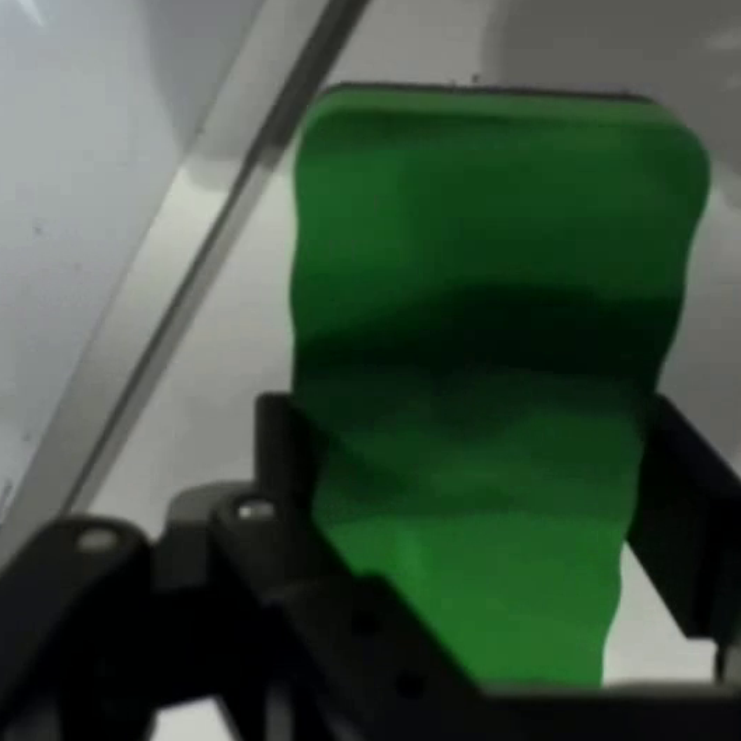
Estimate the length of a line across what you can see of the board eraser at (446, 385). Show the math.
True size ≈ 5.2 cm
Endpoints: (292, 378), (653, 396)
Apparent size = √((653 - 292)² + (396 - 378)²) = 361 px
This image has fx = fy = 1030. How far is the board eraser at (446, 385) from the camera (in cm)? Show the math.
Depth = focal length × true size / apparent size = 1030 × 5.2 / 361 = 14.8 cm
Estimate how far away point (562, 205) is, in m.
0.14
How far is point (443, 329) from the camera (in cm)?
14.7
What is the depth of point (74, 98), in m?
0.21
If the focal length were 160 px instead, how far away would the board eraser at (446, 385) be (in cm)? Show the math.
Depth = focal length × true size / apparent size = 160 × 5.2 / 361 = 2.3 cm
